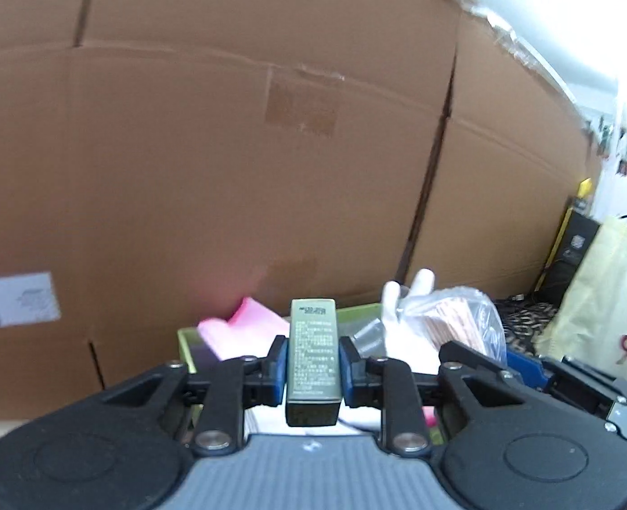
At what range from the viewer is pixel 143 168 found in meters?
0.207

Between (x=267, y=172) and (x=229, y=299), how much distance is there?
0.115 meters

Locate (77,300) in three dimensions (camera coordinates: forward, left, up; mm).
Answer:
(214, 183, -34)

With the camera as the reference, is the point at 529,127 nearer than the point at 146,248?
No

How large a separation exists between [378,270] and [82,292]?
11.76 inches

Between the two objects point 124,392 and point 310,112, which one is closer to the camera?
point 124,392

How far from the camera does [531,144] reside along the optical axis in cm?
45.4

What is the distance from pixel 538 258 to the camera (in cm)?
65.0

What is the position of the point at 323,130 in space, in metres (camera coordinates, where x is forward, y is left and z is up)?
(0.267, -0.008, 0.103)

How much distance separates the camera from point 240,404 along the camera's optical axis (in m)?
0.075

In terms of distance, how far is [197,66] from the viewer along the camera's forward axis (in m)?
0.195

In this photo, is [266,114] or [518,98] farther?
[518,98]

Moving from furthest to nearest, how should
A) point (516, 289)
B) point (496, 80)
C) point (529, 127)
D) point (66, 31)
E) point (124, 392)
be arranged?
point (516, 289)
point (529, 127)
point (496, 80)
point (66, 31)
point (124, 392)

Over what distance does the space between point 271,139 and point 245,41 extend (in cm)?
8.0

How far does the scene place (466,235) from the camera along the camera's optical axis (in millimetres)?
447

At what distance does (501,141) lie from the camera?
1.328 ft

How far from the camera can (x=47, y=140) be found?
0.160 meters

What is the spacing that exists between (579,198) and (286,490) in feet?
2.979

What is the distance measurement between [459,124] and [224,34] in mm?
277

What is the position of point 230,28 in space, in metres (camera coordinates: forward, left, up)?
(0.192, 0.057, 0.158)

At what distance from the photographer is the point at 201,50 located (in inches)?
7.48

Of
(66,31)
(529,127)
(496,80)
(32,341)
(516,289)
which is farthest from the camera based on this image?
(516,289)

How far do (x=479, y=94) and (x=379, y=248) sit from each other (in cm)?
23.2
